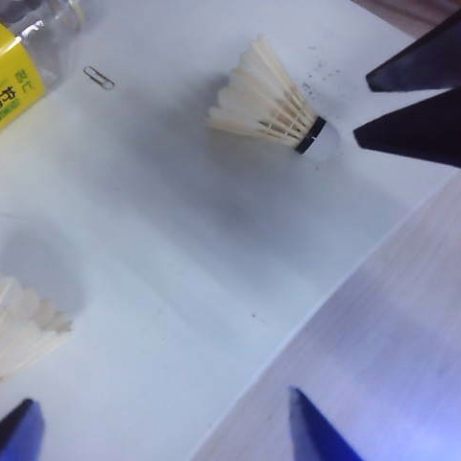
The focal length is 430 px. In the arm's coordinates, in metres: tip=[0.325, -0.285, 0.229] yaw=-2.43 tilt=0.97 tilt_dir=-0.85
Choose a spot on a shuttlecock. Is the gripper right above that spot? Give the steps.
Shuttlecock: pixel (262, 105)
Going straight down, the gripper lands at: (188, 434)
Offset right in the image ≈ 0.040 m
Offset up in the image ≈ 0.184 m
Image right, in the arm's axes = (cos(yaw), sin(yaw)) = (cos(-2.43), sin(-2.43)) = (-0.757, -0.653)
Image up, in the arm's axes = (-sin(yaw), cos(yaw)) = (0.653, -0.757)
Move = offset right × image right + offset up × image up = 0.040 × (-0.757, -0.653) + 0.184 × (0.653, -0.757) = (0.090, -0.165) m
Target = tip + move = (0.325, -0.285) + (0.090, -0.165) = (0.415, -0.450) m
Distance to move = √(0.090² + (-0.165)²) = 0.188 m
Lined up (within 0.02 m)? 0.188 ≥ 0.02, so no
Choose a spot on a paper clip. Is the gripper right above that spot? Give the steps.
Paper clip: pixel (92, 72)
Going straight down, the gripper lands at: (188, 434)
Offset right in the image ≈ -0.080 m
Offset up in the image ≈ 0.241 m
Image right, in the arm's axes = (cos(yaw), sin(yaw)) = (cos(-2.43), sin(-2.43)) = (-0.757, -0.653)
Image up, in the arm's axes = (-sin(yaw), cos(yaw)) = (0.653, -0.757)
Move = offset right × image right + offset up × image up = -0.080 × (-0.757, -0.653) + 0.241 × (0.653, -0.757) = (0.218, -0.130) m
Target = tip + move = (0.325, -0.285) + (0.218, -0.130) = (0.543, -0.415) m
Distance to move = √(0.218² + (-0.130)²) = 0.254 m
Lined up (within 0.02 m)? 0.254 ≥ 0.02, so no
